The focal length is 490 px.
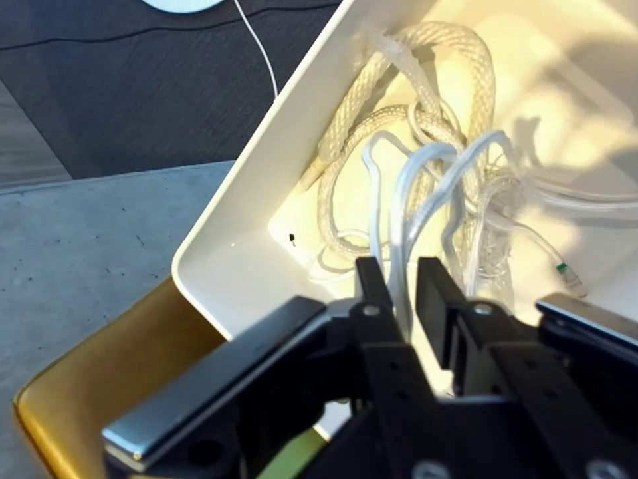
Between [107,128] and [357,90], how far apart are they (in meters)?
1.352

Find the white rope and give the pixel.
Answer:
(398, 199)

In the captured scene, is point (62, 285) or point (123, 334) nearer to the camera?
point (123, 334)

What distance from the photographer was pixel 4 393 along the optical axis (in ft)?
1.632

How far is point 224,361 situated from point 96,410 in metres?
0.344

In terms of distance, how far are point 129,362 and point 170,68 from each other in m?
1.205

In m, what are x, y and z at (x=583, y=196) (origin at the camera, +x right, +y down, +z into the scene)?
(0.226, -0.037, 0.418)

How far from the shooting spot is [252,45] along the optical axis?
1.310 m

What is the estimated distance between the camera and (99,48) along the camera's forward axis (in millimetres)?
1518

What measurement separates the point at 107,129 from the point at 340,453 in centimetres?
168.1

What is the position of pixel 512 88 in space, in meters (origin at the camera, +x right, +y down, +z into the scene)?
(0.168, -0.131, 0.424)

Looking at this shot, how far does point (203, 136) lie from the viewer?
143.0 cm

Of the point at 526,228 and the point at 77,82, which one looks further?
the point at 77,82

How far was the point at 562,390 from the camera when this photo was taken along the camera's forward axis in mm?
89

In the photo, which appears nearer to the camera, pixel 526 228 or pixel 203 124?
pixel 526 228

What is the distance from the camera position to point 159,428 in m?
0.086

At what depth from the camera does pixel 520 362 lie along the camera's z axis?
0.099 m

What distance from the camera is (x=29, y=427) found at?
0.370 m
